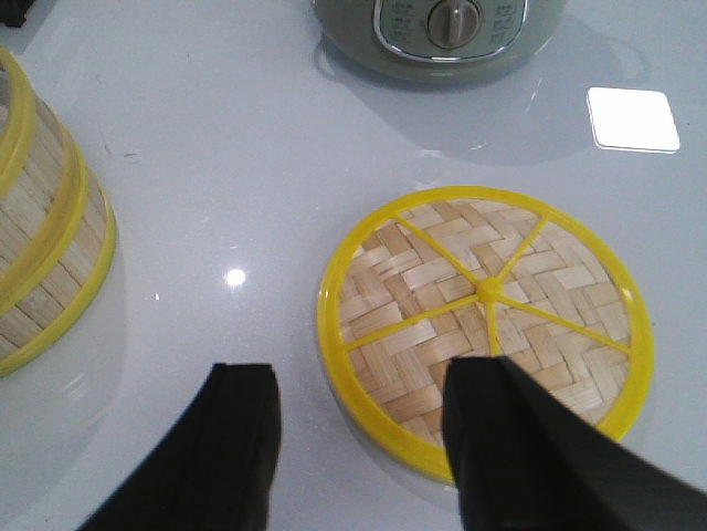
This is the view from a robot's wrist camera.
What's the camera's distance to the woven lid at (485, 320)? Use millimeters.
342 mm
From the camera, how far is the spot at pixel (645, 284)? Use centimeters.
40.3 cm
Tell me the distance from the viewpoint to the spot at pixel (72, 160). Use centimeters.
36.8 cm
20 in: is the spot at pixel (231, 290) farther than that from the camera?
no
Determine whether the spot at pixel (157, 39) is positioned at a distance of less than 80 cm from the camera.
yes
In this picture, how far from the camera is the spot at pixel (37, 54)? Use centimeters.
53.3 cm
